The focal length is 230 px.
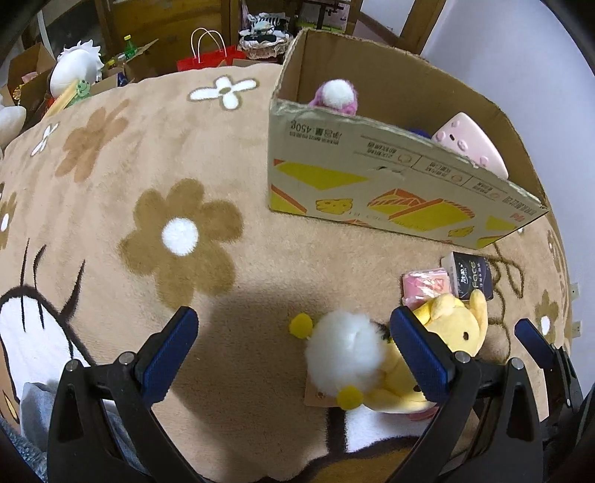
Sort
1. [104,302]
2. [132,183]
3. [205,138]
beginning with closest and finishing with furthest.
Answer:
[104,302], [132,183], [205,138]

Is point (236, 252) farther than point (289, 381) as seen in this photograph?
Yes

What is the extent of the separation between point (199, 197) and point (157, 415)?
19.4 centimetres

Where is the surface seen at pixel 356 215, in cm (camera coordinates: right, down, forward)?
(4.9, -2.2, 17.6)

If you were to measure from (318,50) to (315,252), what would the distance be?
0.620ft

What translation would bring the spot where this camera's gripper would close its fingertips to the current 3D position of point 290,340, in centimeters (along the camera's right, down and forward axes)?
(-0.3, 3.7, 2.7)

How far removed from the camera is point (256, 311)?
0.162 meters

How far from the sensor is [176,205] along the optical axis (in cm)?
18.4

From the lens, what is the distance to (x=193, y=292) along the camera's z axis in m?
0.161

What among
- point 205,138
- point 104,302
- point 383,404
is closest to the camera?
point 383,404

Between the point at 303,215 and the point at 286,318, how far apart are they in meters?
0.084

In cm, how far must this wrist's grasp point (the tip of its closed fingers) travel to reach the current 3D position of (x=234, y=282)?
5.9

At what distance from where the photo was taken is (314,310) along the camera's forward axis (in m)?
0.168

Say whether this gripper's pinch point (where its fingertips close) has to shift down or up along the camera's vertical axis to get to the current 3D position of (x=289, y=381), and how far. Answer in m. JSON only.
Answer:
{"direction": "down", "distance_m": 0.067}

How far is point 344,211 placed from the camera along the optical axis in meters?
0.173

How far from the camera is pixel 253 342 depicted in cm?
15.4

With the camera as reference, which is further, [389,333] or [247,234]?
[247,234]

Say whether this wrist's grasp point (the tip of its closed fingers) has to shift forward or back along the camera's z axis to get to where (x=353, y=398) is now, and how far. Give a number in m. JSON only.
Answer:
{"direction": "back", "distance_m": 0.021}

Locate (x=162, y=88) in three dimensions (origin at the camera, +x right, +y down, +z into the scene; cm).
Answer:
(-19.8, -23.1, 24.4)

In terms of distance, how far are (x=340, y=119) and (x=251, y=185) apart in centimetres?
12.5

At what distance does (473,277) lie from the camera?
0.543 feet

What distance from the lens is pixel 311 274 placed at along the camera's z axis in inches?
6.97

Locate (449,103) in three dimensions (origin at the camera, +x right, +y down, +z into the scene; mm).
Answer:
(170, -153, 174)

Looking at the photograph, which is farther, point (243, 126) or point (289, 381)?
point (243, 126)

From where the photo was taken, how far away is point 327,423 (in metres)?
0.135

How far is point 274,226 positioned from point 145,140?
0.189 metres
